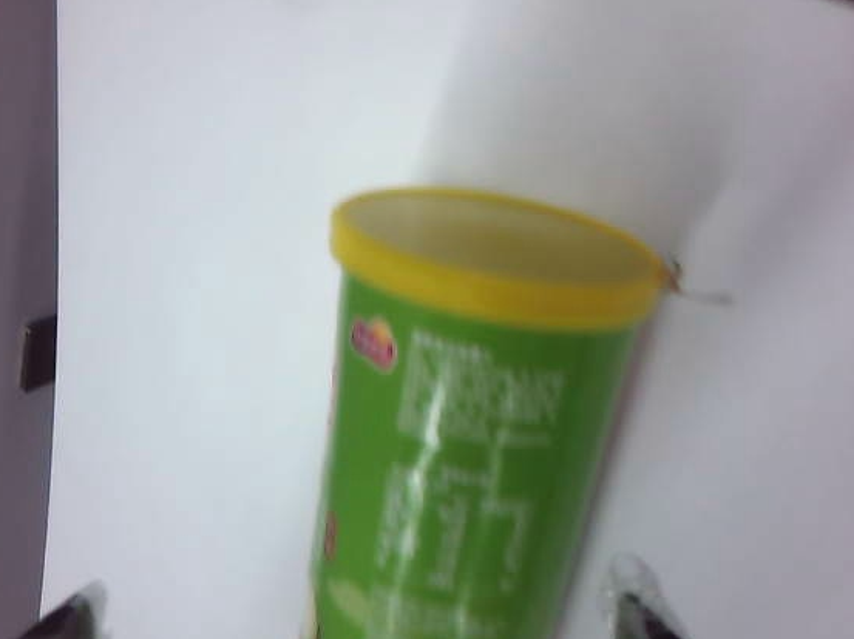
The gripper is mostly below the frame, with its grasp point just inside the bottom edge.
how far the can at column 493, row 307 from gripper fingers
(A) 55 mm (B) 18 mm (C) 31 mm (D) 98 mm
A
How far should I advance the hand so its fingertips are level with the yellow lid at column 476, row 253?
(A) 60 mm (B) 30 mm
A
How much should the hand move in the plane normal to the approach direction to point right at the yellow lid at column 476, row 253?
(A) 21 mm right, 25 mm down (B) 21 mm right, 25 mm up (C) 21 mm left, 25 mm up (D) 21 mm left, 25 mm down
B
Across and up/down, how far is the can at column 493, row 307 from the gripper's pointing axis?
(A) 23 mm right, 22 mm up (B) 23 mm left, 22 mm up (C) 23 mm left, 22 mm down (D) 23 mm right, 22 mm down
A
